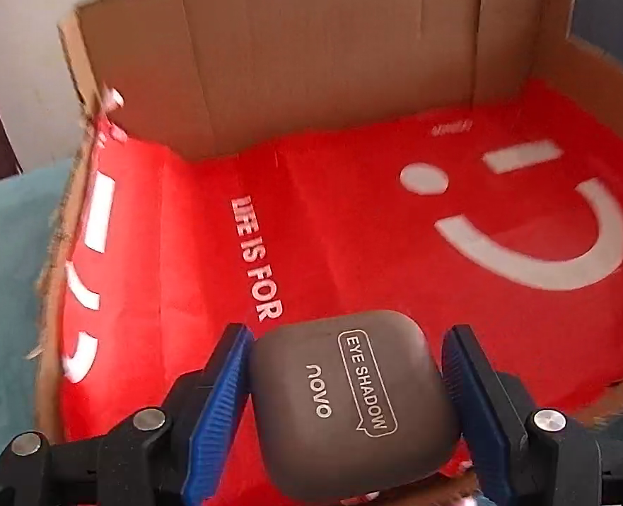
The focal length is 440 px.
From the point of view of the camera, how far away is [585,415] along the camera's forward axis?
127 mm

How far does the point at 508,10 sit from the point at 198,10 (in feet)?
0.77

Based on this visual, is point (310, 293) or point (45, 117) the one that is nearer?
point (310, 293)

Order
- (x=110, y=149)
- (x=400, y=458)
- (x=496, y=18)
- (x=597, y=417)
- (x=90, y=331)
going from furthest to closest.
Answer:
(x=496, y=18)
(x=110, y=149)
(x=90, y=331)
(x=597, y=417)
(x=400, y=458)

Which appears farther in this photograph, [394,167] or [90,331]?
[394,167]

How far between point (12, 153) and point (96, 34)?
4.029ft

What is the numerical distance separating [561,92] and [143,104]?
325 mm

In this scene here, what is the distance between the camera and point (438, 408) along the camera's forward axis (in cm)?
9.6

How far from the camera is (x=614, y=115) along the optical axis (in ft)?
0.83

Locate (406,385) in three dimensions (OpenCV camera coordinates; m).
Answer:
(0.022, 0.032, 0.100)

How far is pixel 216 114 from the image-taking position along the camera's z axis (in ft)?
0.95

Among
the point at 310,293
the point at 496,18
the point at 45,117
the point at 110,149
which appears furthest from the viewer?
the point at 45,117

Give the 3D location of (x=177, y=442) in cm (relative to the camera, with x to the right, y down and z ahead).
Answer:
(-2.5, 3.5, 7.3)

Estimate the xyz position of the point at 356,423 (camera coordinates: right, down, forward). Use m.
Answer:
(0.010, 0.039, 0.094)

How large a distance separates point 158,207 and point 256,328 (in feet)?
0.32

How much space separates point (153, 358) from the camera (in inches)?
6.99

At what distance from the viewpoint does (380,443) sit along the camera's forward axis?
0.300 ft

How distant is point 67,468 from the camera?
0.221 ft

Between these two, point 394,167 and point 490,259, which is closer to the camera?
point 490,259

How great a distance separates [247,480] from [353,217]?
0.511 ft

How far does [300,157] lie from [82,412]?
8.51 inches

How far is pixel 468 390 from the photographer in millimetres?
89

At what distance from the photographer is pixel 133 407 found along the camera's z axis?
156 millimetres
